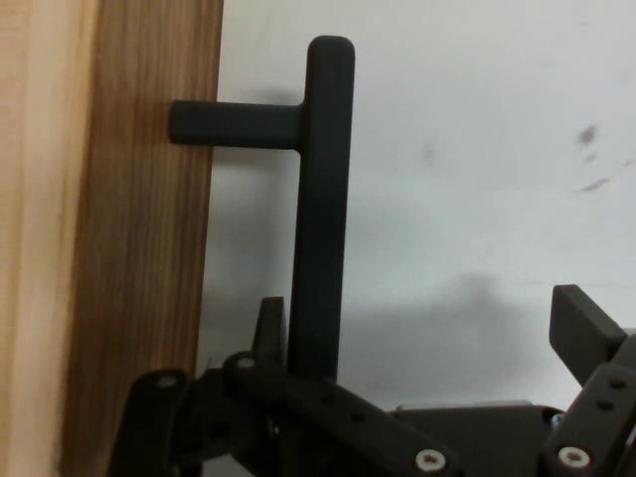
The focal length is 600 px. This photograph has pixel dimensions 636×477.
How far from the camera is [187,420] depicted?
0.408 feet

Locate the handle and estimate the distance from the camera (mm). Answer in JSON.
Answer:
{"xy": [321, 198], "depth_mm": 175}

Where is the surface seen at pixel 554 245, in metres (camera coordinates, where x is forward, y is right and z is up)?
(0.232, 0.090, -0.003)

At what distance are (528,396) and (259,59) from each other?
171 millimetres

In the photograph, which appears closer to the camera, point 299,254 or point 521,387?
point 299,254

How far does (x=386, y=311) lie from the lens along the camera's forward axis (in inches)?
9.31

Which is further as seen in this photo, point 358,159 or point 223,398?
point 358,159

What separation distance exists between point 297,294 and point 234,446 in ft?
0.181

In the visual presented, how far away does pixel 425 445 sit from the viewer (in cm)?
9.8

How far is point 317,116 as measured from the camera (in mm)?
177

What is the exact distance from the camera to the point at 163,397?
12.1cm

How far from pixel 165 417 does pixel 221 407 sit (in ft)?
0.057

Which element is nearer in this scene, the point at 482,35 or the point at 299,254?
the point at 299,254

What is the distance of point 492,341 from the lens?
23.1 centimetres

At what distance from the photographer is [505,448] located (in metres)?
0.105

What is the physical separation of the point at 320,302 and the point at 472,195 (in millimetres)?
96

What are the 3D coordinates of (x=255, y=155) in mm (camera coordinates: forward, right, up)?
(248, -26, 34)

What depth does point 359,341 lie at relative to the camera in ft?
0.774
